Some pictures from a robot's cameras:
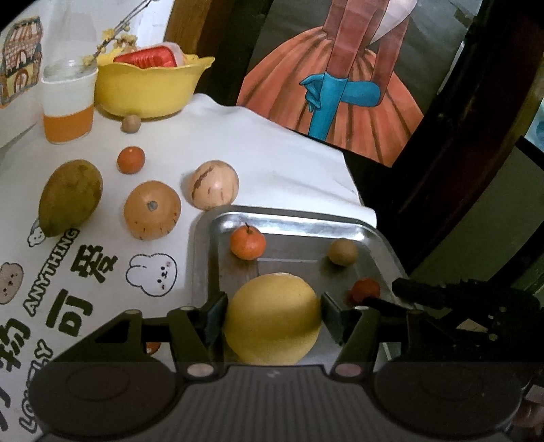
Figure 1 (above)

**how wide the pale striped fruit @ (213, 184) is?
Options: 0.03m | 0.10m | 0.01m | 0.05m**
0.05m

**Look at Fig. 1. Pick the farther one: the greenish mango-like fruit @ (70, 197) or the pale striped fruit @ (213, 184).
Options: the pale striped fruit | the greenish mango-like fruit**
the pale striped fruit

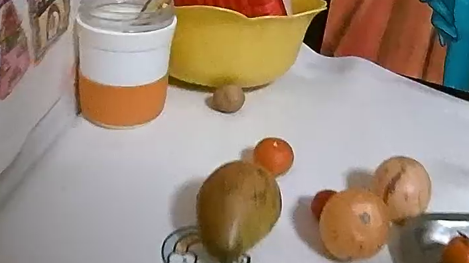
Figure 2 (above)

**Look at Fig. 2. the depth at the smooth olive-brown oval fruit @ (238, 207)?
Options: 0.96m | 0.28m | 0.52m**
0.28m

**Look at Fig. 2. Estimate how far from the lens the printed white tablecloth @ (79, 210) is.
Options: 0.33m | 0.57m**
0.33m

